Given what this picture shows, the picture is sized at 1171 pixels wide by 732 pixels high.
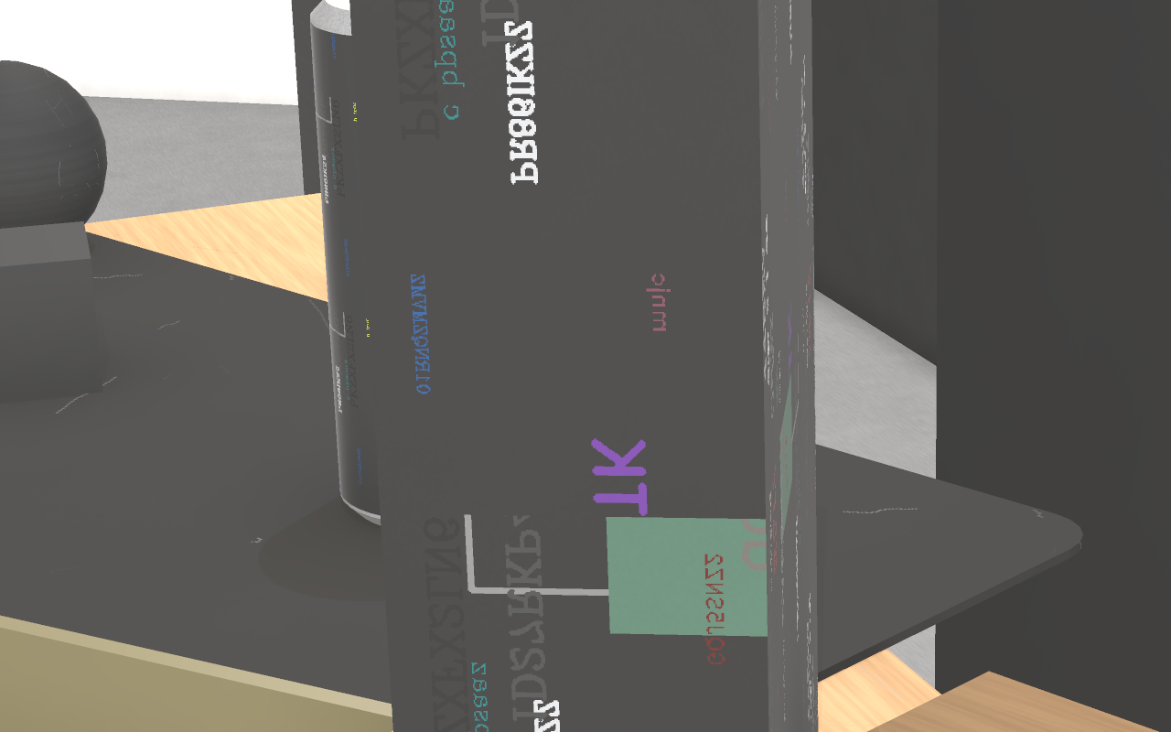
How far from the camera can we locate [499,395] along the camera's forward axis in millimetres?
444

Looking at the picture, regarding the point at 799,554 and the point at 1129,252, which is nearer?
the point at 799,554

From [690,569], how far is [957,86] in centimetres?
73.1

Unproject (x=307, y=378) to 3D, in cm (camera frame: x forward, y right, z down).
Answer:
(87.7, -8.2, 0.4)

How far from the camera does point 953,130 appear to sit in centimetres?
116.4

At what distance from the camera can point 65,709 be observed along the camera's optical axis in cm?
58.4

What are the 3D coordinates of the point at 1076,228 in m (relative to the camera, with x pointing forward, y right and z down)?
(1.083, 0.178, -0.050)

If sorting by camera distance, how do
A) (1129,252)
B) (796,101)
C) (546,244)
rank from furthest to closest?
(1129,252) → (796,101) → (546,244)

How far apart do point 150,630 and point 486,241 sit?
294 millimetres

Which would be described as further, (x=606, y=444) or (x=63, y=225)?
(x=63, y=225)

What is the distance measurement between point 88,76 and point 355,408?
3.695 meters

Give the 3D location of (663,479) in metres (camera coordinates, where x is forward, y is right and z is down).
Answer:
(0.445, 0.012, 0.017)

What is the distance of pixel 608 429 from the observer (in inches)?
17.47

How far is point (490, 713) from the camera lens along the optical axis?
0.461 m

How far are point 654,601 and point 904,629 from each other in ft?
0.819

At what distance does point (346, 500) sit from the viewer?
2.518 ft

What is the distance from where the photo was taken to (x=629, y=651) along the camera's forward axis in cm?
45.5

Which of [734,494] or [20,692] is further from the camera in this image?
[20,692]

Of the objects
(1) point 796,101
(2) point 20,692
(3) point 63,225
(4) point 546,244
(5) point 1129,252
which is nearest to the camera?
(4) point 546,244

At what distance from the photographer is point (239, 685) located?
0.559 meters

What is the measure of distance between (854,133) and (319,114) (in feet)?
8.167

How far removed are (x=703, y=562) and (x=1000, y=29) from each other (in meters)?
0.699

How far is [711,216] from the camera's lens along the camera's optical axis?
0.431m
